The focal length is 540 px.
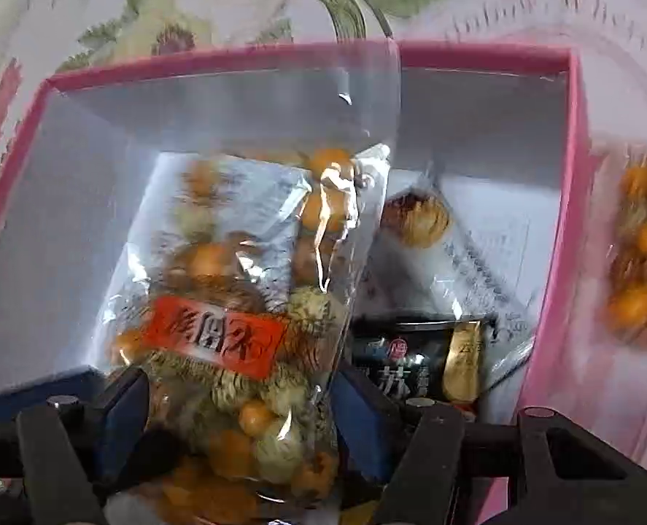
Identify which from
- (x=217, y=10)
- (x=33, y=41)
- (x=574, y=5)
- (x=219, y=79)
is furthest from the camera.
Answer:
(x=33, y=41)

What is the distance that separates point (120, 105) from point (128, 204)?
0.269 feet

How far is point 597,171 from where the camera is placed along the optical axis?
0.231 meters

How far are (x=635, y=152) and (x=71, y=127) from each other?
31.3cm

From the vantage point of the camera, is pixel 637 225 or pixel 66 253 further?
pixel 66 253

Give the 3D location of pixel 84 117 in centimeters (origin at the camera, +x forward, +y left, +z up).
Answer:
(30.8, 14.7, 9.1)

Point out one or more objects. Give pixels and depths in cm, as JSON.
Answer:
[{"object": "open pink box", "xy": [564, 189], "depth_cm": 13.2}]

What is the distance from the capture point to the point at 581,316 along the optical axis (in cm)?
21.7

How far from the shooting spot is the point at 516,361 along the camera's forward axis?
0.210 m

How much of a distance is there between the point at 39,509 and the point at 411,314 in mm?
175

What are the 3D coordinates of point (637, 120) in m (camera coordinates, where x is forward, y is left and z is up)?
(0.226, -0.155, 0.067)

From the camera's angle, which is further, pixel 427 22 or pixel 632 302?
pixel 427 22

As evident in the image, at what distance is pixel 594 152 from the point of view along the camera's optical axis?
23.3 centimetres

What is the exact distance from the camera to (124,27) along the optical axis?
43.5 centimetres

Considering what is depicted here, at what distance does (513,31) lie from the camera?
270 mm

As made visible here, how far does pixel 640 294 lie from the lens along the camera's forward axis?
0.604 ft

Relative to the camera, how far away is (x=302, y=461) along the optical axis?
5.17 inches

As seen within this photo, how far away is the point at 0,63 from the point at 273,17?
41.8 cm
